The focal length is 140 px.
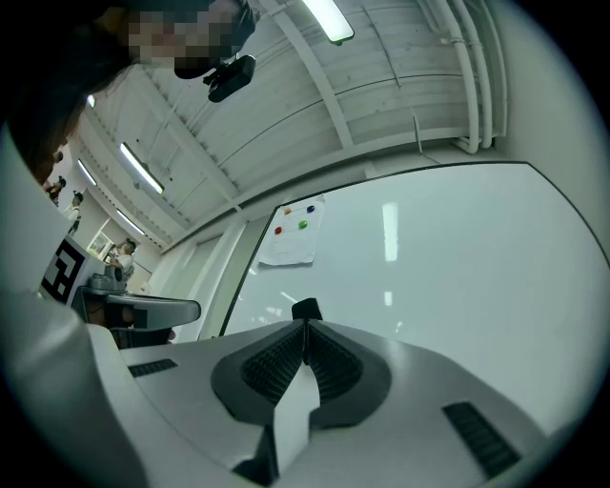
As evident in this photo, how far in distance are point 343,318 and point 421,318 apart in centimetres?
12.9

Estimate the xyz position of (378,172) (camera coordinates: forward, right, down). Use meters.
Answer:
(1.088, 0.638, -0.641)

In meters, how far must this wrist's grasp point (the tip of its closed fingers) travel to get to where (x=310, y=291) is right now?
0.200

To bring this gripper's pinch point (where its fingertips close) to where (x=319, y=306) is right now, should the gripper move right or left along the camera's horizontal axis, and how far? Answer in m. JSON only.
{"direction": "right", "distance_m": 0.035}

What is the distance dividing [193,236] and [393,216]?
3.649 metres

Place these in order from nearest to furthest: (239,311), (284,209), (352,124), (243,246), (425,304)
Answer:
1. (425,304)
2. (239,311)
3. (284,209)
4. (352,124)
5. (243,246)

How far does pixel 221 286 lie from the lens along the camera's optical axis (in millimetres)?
1436

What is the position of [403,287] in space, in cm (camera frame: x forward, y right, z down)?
(21.6, 17.1, 7.0)

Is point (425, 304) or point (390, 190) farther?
point (390, 190)

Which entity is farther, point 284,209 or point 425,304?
point 284,209

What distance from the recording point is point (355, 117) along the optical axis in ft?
3.517

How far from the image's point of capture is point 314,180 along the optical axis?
4.788 feet

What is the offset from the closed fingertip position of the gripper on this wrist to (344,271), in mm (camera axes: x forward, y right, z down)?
(187, 90, -2)

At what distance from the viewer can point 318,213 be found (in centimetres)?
47.2

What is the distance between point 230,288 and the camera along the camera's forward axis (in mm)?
1335

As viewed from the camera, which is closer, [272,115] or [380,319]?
[380,319]

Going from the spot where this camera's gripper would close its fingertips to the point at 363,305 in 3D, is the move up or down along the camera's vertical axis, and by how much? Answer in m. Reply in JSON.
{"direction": "down", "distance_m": 0.050}

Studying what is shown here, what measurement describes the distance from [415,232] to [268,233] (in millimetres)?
471

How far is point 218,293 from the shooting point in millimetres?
1396

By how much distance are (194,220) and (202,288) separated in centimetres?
204.5

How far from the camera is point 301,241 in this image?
41.6 centimetres

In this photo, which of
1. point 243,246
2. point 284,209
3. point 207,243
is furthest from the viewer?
point 207,243

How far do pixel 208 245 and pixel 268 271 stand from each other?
2.627 meters

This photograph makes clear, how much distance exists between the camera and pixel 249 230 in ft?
6.064

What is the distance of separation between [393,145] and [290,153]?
1.081 meters

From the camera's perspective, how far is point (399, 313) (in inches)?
7.66

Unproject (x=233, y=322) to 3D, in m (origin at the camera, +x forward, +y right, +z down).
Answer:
(0.340, -0.196, 0.206)
